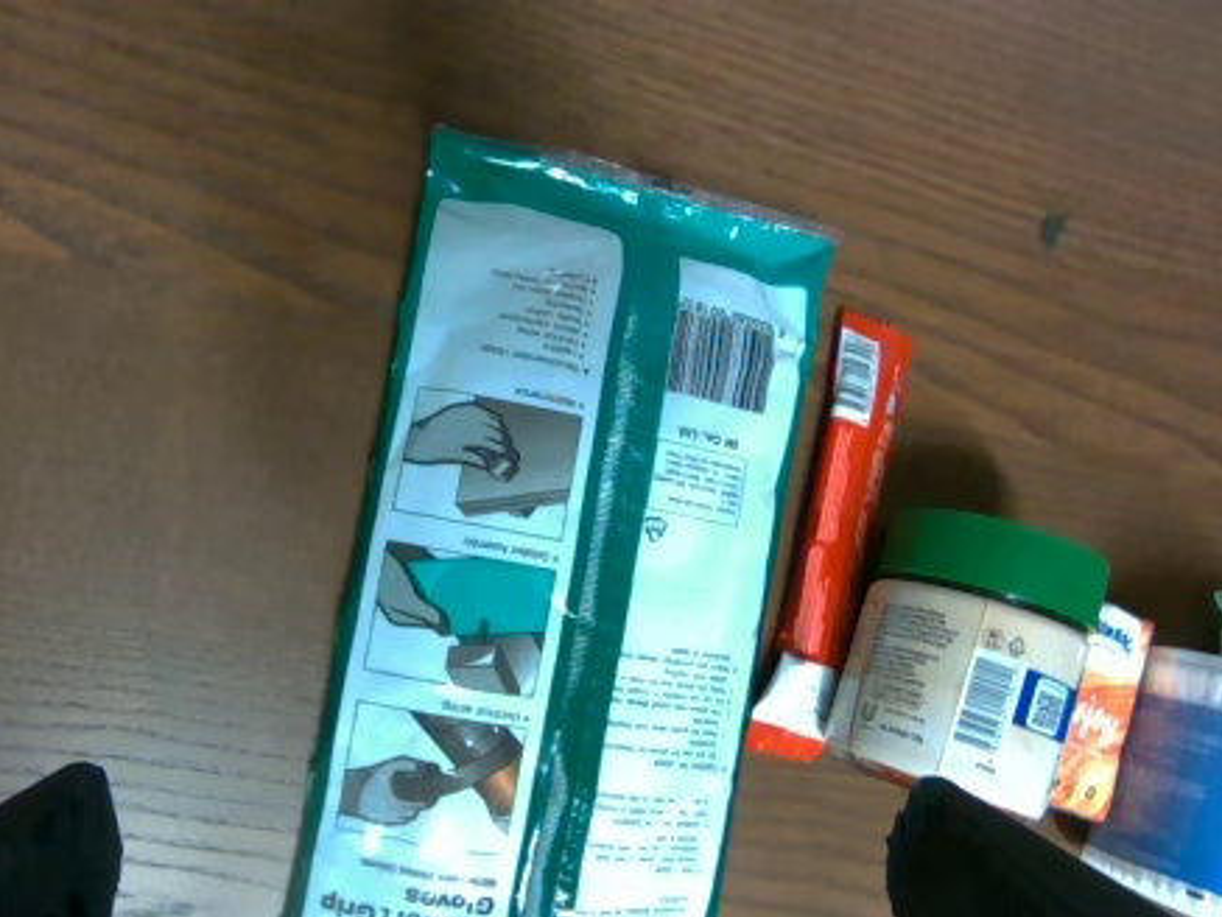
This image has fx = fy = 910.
Suppose an object were set at the exact midpoint of the packet at (x=504, y=870) and the barcode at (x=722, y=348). Would it show up right of the packet at (x=504, y=870) in the image?
Yes.
Which of the image's two halves, right or left, should you print if you want the green lid out of the print?
Left.
If a strip of tape covers one side edge of the picture far enough to hide the packet at (x=504, y=870) but not the barcode, which edge is it on: left or right?
Left.
After applying np.flipud to the image, which would appear lower, the green lid or the packet at (x=504, y=870)?
The green lid.
Tearing strips off a print of this image starting at its top, which of the barcode or the green lid is torn away first?
The barcode.
